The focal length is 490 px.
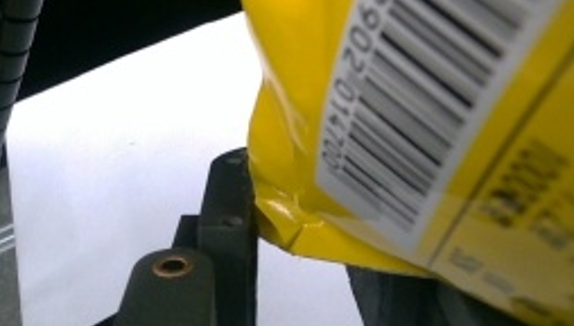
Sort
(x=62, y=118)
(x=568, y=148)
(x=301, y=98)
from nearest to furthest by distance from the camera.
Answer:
1. (x=568, y=148)
2. (x=301, y=98)
3. (x=62, y=118)

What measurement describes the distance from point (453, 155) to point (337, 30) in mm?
19

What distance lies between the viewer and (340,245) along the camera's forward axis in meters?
0.078

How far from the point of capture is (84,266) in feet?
0.869

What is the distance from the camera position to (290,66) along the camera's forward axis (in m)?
0.066

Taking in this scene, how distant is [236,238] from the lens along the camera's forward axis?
0.260ft

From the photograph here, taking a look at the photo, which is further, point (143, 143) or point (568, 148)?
point (143, 143)

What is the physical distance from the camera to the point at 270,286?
0.780 ft

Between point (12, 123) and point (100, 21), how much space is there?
25.68 inches

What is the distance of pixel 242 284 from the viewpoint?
0.081m

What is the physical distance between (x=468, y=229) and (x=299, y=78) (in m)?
0.028

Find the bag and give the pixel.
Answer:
(340, 118)

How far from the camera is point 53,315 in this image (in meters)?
0.245

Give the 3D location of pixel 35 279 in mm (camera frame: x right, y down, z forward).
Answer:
(-140, 64, 264)

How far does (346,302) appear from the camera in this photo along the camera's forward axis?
226mm

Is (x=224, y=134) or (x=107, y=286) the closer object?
(x=107, y=286)

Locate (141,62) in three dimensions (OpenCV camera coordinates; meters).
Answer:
(-0.119, -0.082, 0.395)

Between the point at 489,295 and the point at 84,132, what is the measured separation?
333 millimetres
